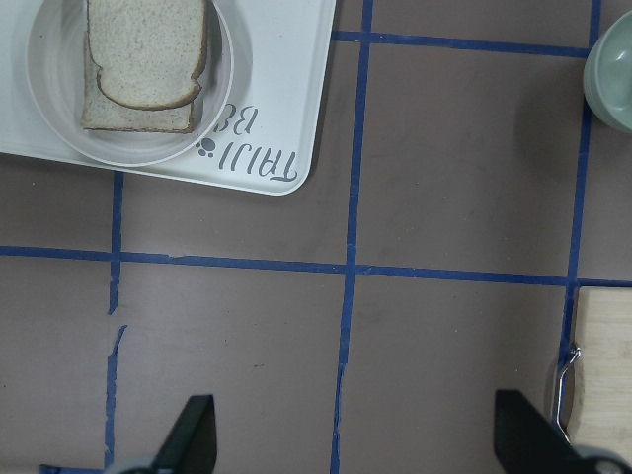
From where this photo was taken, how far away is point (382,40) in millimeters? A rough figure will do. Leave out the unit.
467
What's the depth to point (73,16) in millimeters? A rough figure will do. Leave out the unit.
460
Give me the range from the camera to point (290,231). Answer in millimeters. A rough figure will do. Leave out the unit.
480
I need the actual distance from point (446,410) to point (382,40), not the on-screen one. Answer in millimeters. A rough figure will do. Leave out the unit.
395
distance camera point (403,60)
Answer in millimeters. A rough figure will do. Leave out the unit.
469
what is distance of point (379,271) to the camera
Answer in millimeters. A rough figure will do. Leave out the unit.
485
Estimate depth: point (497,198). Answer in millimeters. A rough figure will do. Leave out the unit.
481
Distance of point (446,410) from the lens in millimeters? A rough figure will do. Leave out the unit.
497
